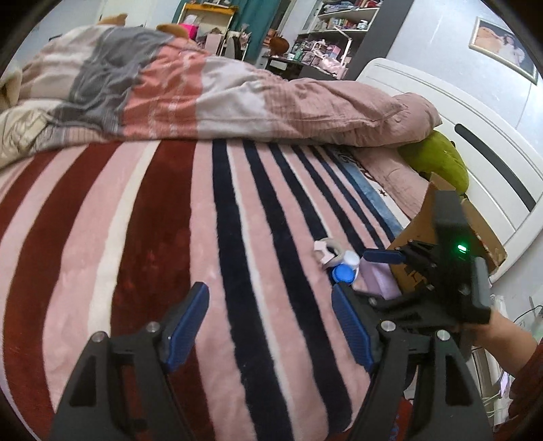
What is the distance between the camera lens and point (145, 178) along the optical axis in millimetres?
253

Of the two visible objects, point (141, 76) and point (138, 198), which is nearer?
point (138, 198)

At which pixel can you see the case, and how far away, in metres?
(344, 273), 0.252 metres

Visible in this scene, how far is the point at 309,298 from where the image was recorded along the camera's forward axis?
222 mm

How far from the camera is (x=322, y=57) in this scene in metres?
1.188

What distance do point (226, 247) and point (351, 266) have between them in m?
0.165

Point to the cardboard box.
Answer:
(475, 217)

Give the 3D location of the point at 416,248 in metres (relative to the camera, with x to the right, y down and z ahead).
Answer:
(0.181, 0.023, 0.212)

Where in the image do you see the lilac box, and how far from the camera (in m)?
[378, 280], 0.244 m

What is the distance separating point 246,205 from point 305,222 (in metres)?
0.093

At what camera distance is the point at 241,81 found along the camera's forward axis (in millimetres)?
386

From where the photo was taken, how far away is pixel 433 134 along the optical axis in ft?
1.879

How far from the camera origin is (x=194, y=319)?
91 mm

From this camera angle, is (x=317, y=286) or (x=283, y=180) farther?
(x=283, y=180)

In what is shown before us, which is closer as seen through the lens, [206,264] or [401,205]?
[206,264]

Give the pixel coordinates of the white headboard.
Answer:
(441, 102)

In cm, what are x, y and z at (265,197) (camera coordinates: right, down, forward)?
(-0.8, -5.0, 32.2)

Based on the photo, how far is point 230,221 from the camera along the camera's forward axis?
258 millimetres

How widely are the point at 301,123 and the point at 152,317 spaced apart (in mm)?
478

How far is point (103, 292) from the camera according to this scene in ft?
0.445

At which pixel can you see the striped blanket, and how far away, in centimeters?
(143,217), 20.9 centimeters

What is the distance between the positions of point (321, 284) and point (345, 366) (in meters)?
0.104

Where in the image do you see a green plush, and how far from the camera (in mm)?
(441,159), 542 mm
